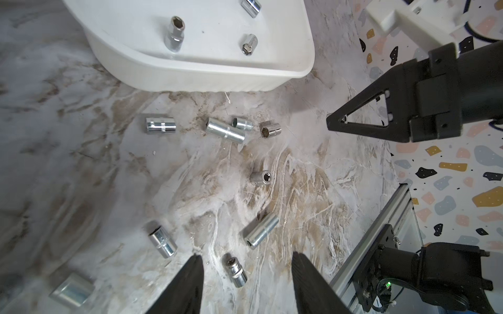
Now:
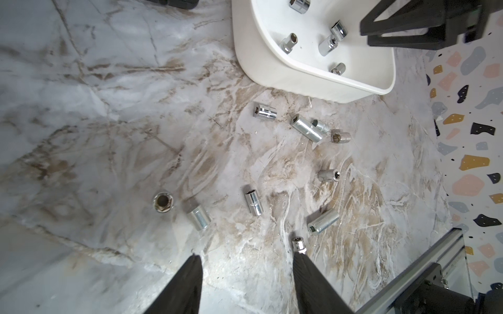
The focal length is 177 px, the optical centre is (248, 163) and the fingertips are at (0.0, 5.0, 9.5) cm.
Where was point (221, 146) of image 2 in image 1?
[99, 185]
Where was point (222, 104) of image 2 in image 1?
[91, 128]
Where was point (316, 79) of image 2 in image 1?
[209, 76]
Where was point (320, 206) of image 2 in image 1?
[257, 213]
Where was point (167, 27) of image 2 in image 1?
out of view
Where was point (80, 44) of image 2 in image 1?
out of view
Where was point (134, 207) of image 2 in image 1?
out of view
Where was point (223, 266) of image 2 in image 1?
out of view
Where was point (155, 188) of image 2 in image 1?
out of view
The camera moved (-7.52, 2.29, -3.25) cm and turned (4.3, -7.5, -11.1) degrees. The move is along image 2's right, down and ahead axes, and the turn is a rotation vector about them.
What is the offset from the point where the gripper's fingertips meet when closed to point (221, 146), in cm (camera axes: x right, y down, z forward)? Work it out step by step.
Match in image 1: (99, 185)
Lens distortion: small
With the camera's turn undone = (99, 185) rotated by (-4.3, 7.5, 11.1) degrees = (132, 171)
Disparity in x = 132 - 221 = -89 px
Pixels from centre = 132 - 248 = -116 px
Depth = (focal length · move right - pixels from centre · move ahead) / disparity = (177 · (-7.52) - (-116) · (-3.25)) / (-89) = (-1331.04 - 377) / (-89) = -1708.04 / (-89) = 19.2 cm
Right of the camera ≈ -3.0 cm
Down from the camera ≈ -1.7 cm
From the fingertips = (right, down, depth) - fingertips = (-3.0, -1.7, 19.2) - (0.0, 5.0, 9.5) = (-3.0, -6.7, 9.7) cm
Would the fingertips close on that exact spot? no
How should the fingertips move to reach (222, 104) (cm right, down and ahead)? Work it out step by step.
Match in image 1: (91, 128)
Lens distortion: small
With the camera's turn undone = (91, 128) rotated by (-4.3, 7.5, 11.1) degrees = (137, 120)
Disparity in x = 137 - 222 = -85 px
Pixels from centre = 137 - 248 = -111 px
Depth = (focal length · move right - pixels from centre · move ahead) / disparity = (177 · (-7.52) - (-111) · (-3.25)) / (-85) = (-1331.04 - 360.75) / (-85) = -1691.79 / (-85) = 19.9 cm
Right of the camera ≈ -2.9 cm
Down from the camera ≈ -6.2 cm
From the fingertips = (right, down, depth) - fingertips = (-2.9, -6.2, 19.9) - (0.0, 5.0, 9.5) = (-2.9, -11.2, 10.4) cm
Would the fingertips close on that exact spot? no
